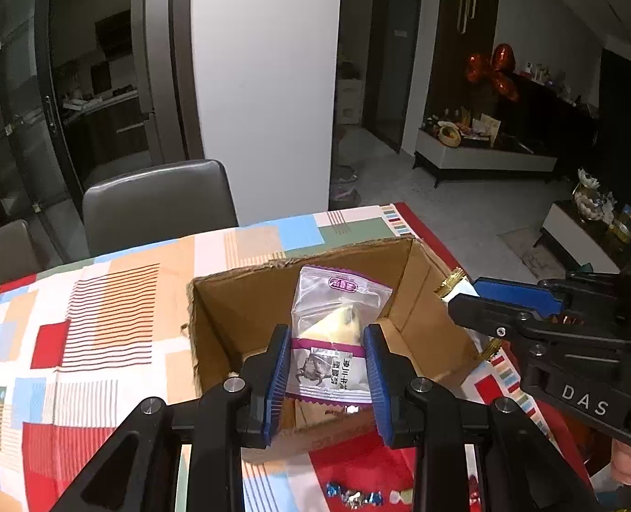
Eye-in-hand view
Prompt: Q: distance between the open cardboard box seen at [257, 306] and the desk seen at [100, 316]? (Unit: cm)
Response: 32.4cm

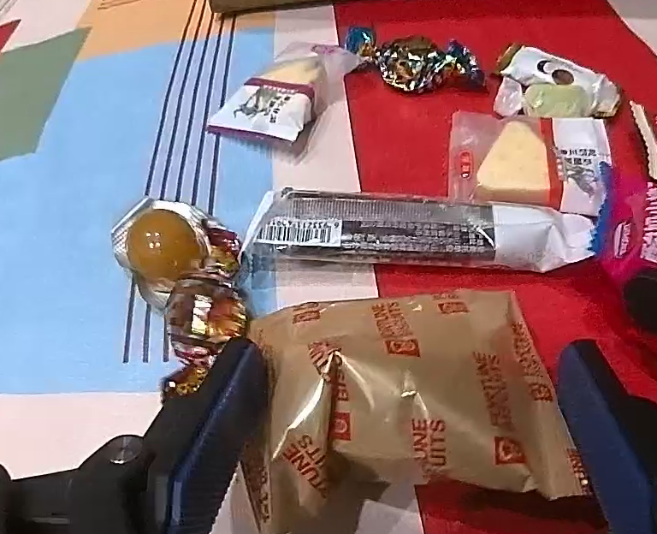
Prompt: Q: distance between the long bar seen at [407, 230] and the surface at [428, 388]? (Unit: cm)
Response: 5.5cm

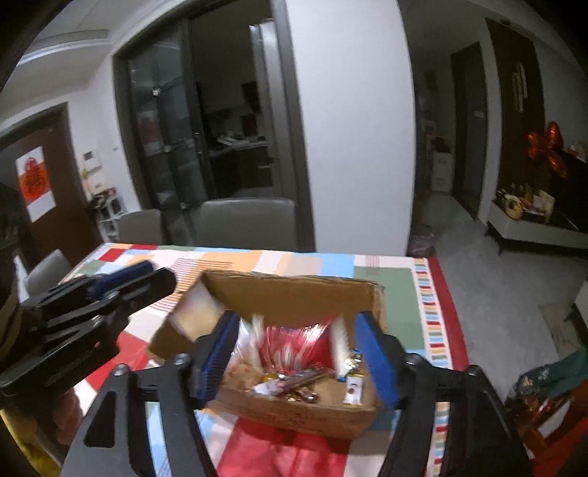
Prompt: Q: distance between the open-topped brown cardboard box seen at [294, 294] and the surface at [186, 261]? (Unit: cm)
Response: 47.5cm

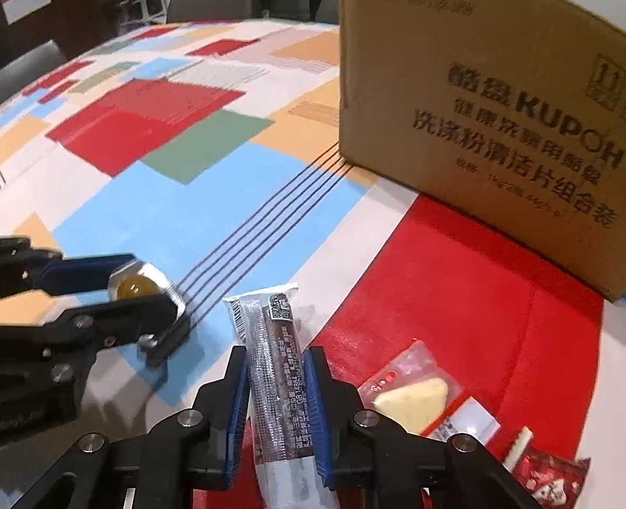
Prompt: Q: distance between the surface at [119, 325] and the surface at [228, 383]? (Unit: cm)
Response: 5.3cm

